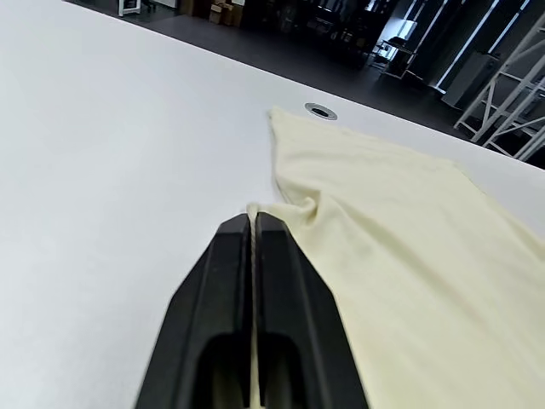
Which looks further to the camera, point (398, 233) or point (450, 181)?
point (450, 181)

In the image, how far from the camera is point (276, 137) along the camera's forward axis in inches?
12.86

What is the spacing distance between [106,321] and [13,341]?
36 millimetres

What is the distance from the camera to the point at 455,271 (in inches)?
9.33

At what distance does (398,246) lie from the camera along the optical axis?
23.7 centimetres

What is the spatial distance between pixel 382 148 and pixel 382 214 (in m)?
0.179

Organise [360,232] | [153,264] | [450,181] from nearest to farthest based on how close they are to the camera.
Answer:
1. [153,264]
2. [360,232]
3. [450,181]

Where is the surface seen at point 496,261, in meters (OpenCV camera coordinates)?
(0.238, 0.048, 0.272)

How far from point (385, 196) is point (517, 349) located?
0.564ft

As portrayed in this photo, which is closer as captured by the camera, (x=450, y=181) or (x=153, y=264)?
(x=153, y=264)

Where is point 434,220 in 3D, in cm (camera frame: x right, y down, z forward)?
(18.5, 0.5, 29.2)

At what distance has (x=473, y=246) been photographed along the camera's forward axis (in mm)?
278

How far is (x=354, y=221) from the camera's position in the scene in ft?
0.771

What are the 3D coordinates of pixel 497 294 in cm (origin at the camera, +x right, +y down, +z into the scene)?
(20.7, 7.2, 23.5)

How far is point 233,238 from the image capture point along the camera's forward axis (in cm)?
7.7

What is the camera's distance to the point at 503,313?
0.220 m

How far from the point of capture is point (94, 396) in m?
0.108

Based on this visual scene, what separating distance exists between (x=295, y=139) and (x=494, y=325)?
0.889 feet

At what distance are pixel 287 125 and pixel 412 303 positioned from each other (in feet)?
0.876

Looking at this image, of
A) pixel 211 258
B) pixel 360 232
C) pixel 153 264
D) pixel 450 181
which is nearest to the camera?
pixel 211 258

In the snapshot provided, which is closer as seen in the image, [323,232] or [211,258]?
[211,258]

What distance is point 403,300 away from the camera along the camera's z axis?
19.3cm

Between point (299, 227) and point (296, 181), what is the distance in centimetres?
7.3
